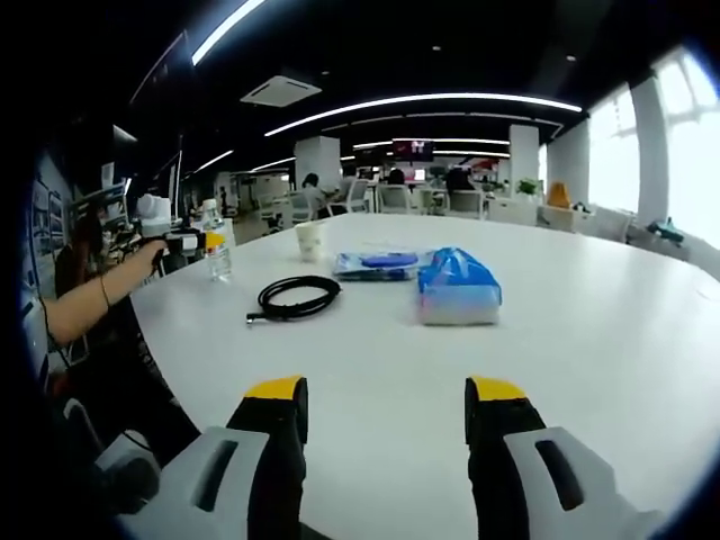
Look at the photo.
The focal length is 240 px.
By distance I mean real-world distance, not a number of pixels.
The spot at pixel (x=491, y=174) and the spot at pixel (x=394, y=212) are 3.5 m apart.
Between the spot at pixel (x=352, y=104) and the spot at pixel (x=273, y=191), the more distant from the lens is the spot at pixel (x=273, y=191).
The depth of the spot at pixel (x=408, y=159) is 3.4 m.
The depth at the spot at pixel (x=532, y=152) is 4.2 m.
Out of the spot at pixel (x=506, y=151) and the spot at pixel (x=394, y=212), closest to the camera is the spot at pixel (x=394, y=212).
